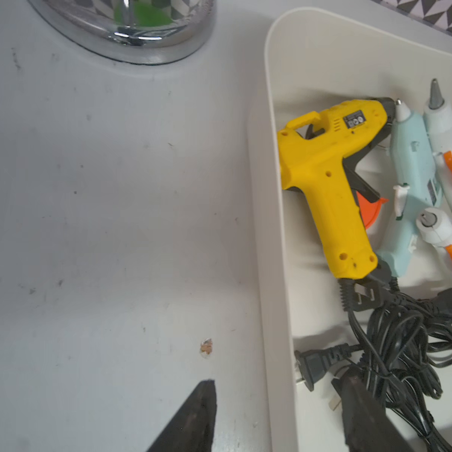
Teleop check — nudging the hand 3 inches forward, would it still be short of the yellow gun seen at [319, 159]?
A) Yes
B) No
A)
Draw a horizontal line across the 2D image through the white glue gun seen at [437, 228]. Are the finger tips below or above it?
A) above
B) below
B)
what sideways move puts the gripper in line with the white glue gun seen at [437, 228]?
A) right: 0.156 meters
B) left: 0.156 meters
A)
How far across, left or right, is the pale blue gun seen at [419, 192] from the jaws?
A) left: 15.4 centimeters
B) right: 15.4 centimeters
B)
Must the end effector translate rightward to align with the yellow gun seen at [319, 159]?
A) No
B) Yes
B)
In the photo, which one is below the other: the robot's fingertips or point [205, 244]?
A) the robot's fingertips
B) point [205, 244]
A)
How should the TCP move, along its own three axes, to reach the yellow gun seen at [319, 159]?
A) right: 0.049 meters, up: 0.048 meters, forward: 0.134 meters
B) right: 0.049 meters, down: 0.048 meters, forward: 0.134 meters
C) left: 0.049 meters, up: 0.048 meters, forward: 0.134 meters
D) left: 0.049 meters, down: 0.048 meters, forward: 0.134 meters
A)
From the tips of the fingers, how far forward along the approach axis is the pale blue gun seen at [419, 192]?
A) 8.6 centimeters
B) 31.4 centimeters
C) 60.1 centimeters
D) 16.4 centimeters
D)
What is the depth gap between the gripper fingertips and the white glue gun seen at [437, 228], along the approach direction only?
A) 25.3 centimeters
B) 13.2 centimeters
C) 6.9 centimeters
B)
